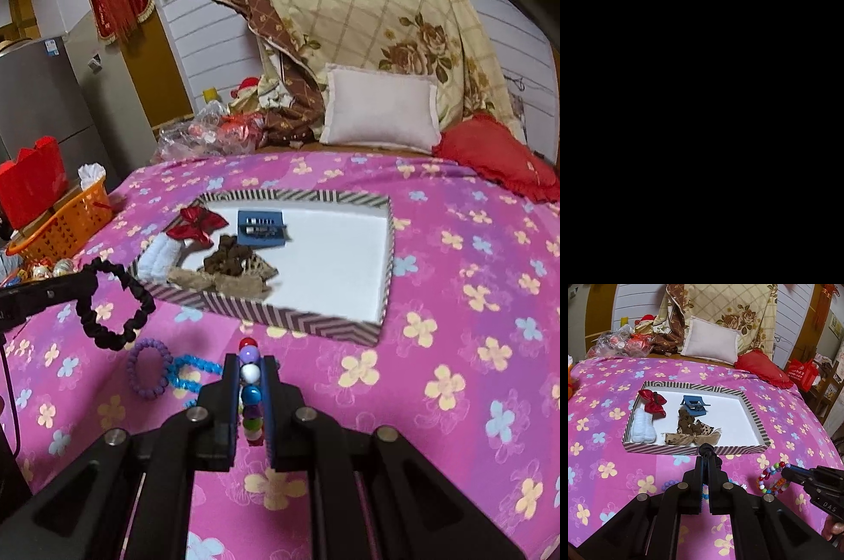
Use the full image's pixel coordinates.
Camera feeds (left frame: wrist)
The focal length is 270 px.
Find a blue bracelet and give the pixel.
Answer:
(193, 372)

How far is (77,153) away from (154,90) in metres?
0.536

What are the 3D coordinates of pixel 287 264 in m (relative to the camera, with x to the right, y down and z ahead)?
(0.009, -0.019, 0.326)

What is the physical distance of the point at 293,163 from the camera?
0.590m

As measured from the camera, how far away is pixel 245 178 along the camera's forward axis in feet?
1.873

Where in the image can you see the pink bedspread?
(472, 388)

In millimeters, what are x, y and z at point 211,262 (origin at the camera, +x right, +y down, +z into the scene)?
(-81, -21, 305)

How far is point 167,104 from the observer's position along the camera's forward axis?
108.7cm

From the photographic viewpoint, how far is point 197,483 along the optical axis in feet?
0.507

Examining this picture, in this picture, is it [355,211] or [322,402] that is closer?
[322,402]

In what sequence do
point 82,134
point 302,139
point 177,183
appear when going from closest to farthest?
point 177,183, point 302,139, point 82,134

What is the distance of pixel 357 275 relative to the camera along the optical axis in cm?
29.4

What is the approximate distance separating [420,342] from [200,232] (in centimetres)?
31.3

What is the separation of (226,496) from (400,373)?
0.175 m

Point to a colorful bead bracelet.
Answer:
(249,388)

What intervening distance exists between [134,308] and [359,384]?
0.293 meters

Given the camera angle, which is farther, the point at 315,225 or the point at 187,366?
the point at 315,225

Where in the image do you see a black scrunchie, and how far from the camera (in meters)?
[115, 301], 0.335 meters

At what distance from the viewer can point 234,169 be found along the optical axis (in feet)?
2.088

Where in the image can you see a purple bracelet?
[149, 365]

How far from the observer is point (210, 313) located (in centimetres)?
28.9

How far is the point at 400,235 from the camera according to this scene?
1.099 ft
